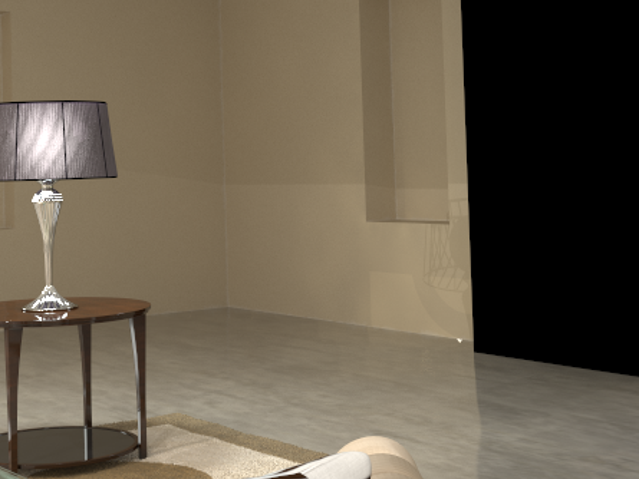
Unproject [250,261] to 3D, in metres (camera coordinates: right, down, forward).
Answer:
(-0.46, 0.14, 8.44)

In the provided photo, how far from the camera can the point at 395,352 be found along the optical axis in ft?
21.4

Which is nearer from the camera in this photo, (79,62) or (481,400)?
(481,400)

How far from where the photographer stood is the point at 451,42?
6800 millimetres

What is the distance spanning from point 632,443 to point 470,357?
6.30 feet

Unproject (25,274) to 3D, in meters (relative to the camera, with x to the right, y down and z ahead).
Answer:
(-1.80, 0.22, 7.77)

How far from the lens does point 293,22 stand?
7.90m

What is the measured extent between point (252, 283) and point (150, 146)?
1.12 metres

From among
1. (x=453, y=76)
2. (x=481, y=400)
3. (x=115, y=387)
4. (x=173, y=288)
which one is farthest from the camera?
(x=173, y=288)

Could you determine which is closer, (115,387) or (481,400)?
(481,400)

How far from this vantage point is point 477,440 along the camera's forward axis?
176 inches

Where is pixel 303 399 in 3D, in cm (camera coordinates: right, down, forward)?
(-7, 65, 530)

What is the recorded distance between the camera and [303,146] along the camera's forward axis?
7.90 meters

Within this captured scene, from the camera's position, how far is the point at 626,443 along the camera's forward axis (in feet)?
14.4

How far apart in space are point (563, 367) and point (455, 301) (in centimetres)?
108

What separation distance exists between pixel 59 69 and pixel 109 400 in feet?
10.3

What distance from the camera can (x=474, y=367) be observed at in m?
5.99

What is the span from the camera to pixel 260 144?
8.27 meters

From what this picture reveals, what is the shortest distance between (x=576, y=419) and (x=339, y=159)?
3.15 metres

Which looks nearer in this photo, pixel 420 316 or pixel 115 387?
pixel 115 387

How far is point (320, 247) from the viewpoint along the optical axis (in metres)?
7.83

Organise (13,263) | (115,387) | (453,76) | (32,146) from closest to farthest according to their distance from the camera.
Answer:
(32,146)
(115,387)
(453,76)
(13,263)

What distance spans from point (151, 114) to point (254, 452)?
4.31 m
